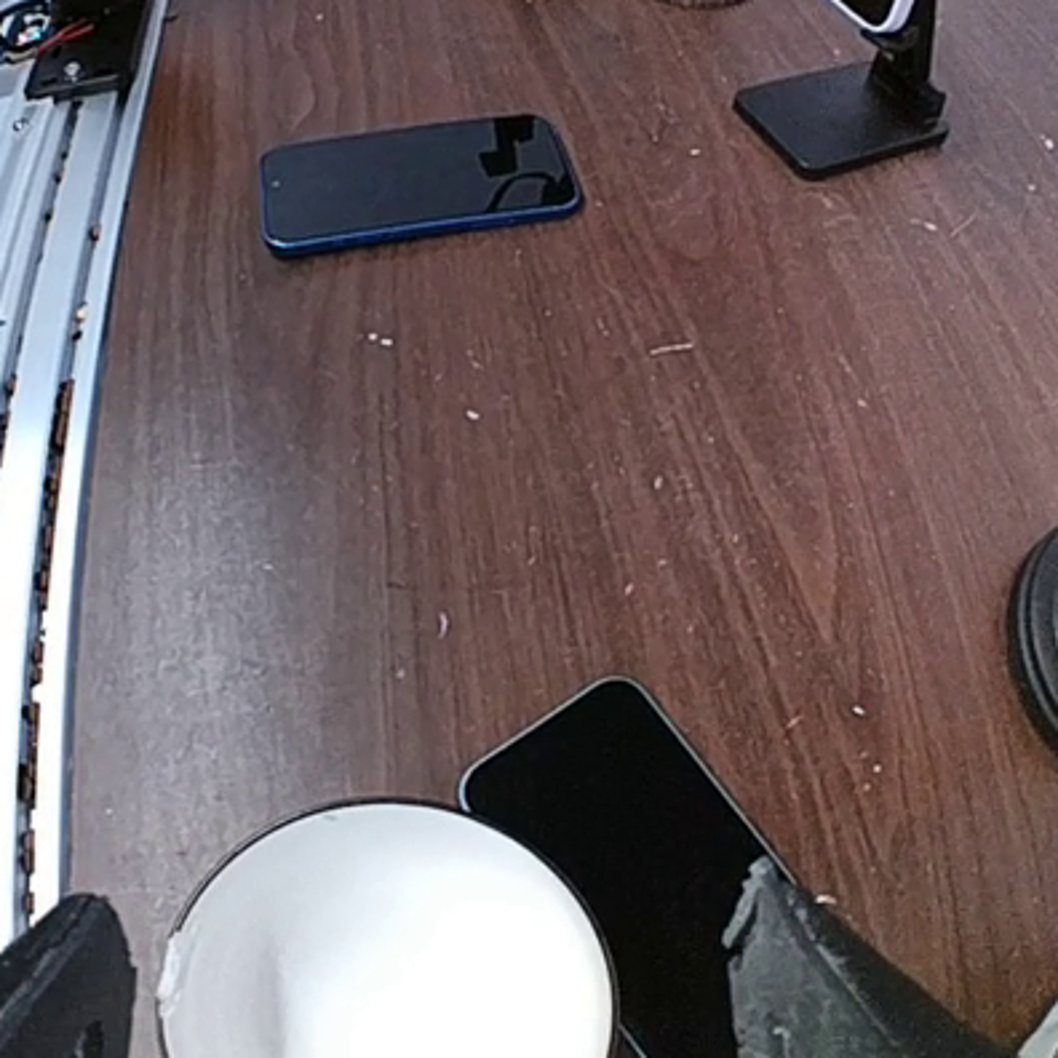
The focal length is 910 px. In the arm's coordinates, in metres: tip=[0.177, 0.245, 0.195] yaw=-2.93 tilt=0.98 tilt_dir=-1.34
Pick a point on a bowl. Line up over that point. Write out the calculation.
Bowl: pixel (388, 963)
Going straight down, the gripper lands at: (446, 964)
Error right in the image ~ -0.014 m
Error up in the image ~ 0.001 m
Image right, in the arm's axes = (cos(yaw), sin(yaw)) = (cos(-2.93), sin(-2.93)) = (-0.978, -0.210)
Image up, in the arm's axes = (-sin(yaw), cos(yaw)) = (0.210, -0.978)
Move = error right * image right + error up * image up = -0.014 * (-0.978, -0.210) + 0.001 * (0.210, -0.978) = (0.014, 0.002) m
Goal = tip + move = (0.177, 0.245) + (0.014, 0.002) = (0.191, 0.247) m
Length of the move = sqrt(0.014**2 + 0.002**2) = 0.014 m
Lined up before moving (within 0.02 m)? 0.014 < 0.02, so yes
